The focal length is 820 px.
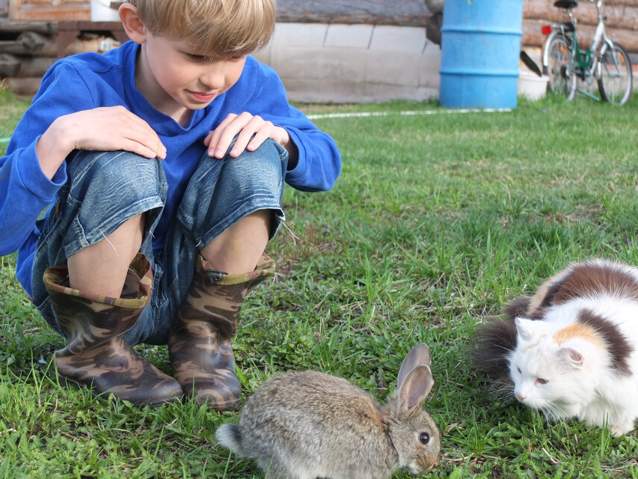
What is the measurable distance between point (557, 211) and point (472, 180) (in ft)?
3.04

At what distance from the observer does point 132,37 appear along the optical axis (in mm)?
2195

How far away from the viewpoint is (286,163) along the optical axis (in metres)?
2.38

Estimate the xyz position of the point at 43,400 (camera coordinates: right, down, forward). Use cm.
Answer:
(-75, 43, 220)

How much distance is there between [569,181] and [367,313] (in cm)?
226

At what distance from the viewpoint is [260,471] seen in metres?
1.94

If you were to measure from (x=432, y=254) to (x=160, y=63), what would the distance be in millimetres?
1567

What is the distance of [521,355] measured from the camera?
225 centimetres

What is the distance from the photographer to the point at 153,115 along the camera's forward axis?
2310mm

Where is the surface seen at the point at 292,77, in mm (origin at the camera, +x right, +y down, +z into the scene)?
(-361, -2168, 11033)

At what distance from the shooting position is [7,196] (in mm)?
1987

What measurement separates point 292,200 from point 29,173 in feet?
7.86

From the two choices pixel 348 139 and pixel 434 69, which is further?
pixel 434 69

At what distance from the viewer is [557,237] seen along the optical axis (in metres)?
3.42

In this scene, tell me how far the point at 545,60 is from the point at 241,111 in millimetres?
8440

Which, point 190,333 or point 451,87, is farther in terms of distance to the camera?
point 451,87

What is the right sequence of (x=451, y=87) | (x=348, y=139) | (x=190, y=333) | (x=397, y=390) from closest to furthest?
(x=397, y=390), (x=190, y=333), (x=348, y=139), (x=451, y=87)

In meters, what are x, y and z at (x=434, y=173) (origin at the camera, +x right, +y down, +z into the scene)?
(0.69, -0.40, 4.92)

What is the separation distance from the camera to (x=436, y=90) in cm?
1035

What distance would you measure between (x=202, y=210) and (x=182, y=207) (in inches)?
2.7

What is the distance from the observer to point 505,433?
85.1 inches

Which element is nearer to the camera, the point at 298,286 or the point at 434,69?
the point at 298,286

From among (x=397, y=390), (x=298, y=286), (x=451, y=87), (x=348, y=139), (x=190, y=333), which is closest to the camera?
(x=397, y=390)
